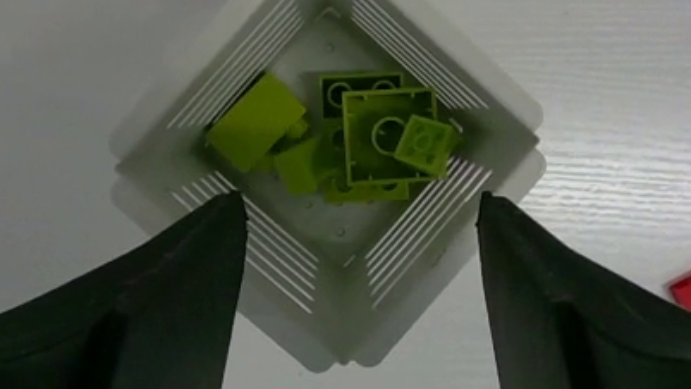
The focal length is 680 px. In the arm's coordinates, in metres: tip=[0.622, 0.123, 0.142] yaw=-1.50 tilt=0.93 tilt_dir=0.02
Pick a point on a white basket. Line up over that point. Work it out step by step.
White basket: pixel (346, 253)
Going straight down, the gripper lands at: (354, 192)
Offset right in the picture ≈ -0.003 m
Offset up in the picture ≈ -0.025 m
Picture right, in the arm's axes = (cos(yaw), sin(yaw)) = (cos(-1.50), sin(-1.50)) = (0.071, -0.997)
Picture up, in the arm's axes = (-sin(yaw), cos(yaw)) = (0.997, 0.071)
Move = offset right × picture right + offset up × picture up = -0.003 × (0.071, -0.997) + (-0.025) × (0.997, 0.071) = (-0.025, 0.001) m
Goal = tip + move = (0.622, 0.123) + (-0.025, 0.001) = (0.597, 0.124) m
Distance to move = √((-0.025)² + 0.001²) = 0.025 m
Already lined up (within 0.02 m)? 0.025 ≥ 0.02, so no
